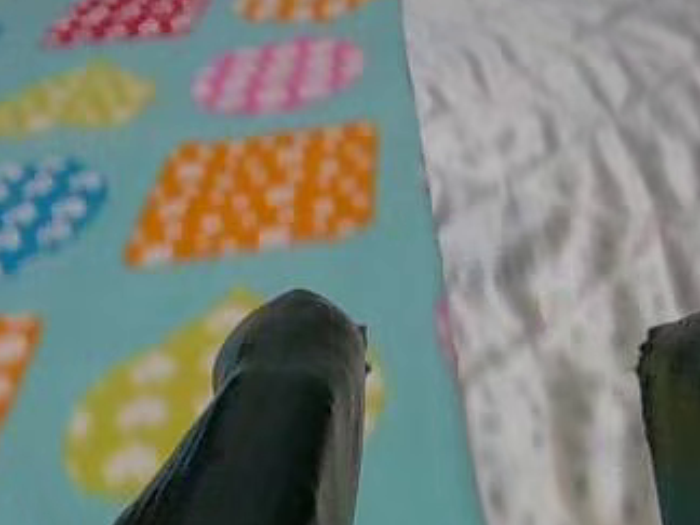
(1) Please estimate how far the surface at [379, 111] lies from the surface at [374, 20]. Measure in cm. Roughly is fine.
Solution: About 17 centimeters
(2) i need the depth for the surface at [126, 465]
Measure in cm. Roughly is fine.
Solution: About 34 centimeters
(3) Seen from the camera, which is farther off, the surface at [374, 20] or the surface at [547, 489]?
Solution: The surface at [374, 20]
